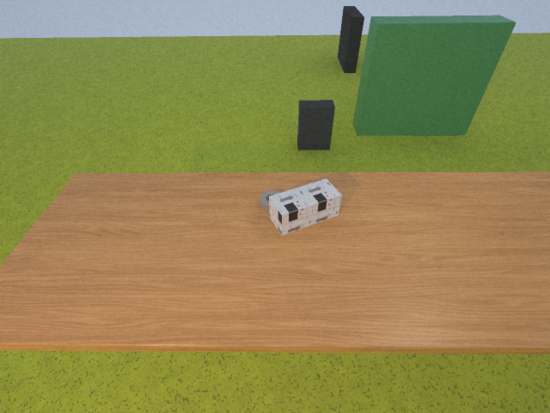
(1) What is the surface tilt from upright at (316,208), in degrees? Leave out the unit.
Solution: 1
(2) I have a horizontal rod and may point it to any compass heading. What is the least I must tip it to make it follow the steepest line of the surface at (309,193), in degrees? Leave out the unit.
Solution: 0
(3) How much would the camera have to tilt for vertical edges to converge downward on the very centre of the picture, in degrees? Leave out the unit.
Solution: 47
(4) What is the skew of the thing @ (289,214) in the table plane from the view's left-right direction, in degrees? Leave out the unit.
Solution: 25
